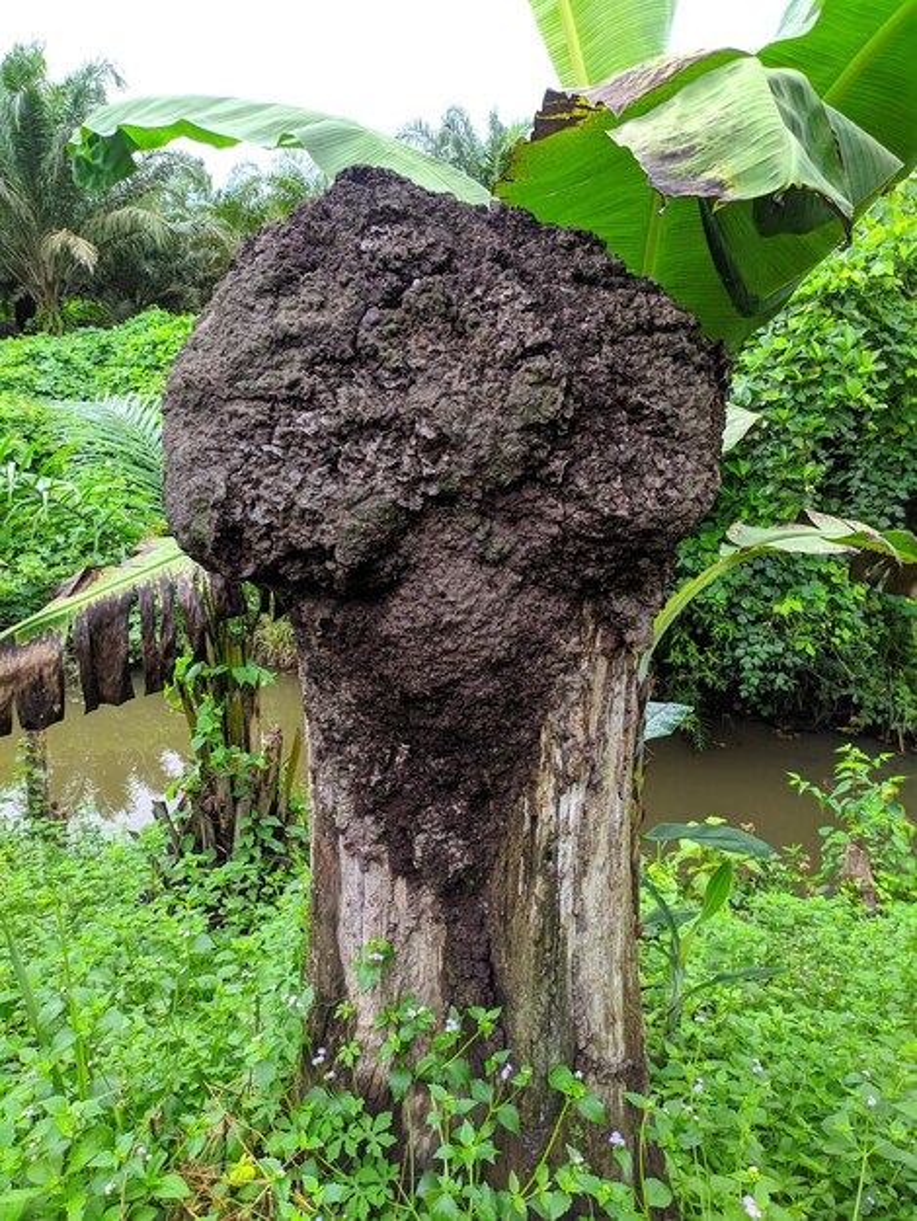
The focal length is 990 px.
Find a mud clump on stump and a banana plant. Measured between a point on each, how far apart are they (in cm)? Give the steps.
Mud clump on stump: pixel (436, 504), depth: about 121.7 cm
Banana plant: pixel (705, 913), depth: about 165.0 cm
Difference across the image: about 77.6 cm
Depth difference = 165.0 - 121.7 = 43.3 cm
Distance = sqrt(difference across the image^2 + depth difference^2) = sqrt(77.6^2 + 43.3^2) = 88.9 cm
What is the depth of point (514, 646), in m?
1.24
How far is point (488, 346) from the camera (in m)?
1.19
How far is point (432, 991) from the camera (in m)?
1.33
